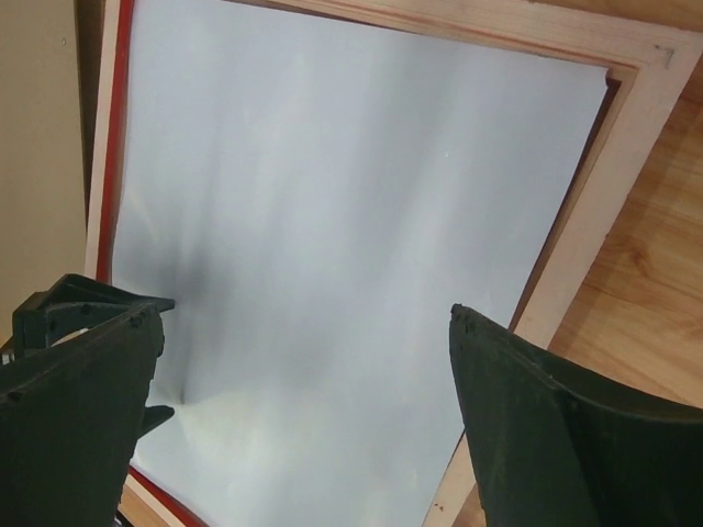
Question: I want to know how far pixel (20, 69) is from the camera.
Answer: 36 cm.

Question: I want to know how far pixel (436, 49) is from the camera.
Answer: 23 cm.

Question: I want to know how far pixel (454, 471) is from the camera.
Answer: 26 cm.

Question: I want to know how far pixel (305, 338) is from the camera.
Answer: 31 cm.

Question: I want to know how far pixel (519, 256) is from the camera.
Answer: 24 cm.

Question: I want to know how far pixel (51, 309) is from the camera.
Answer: 26 cm.

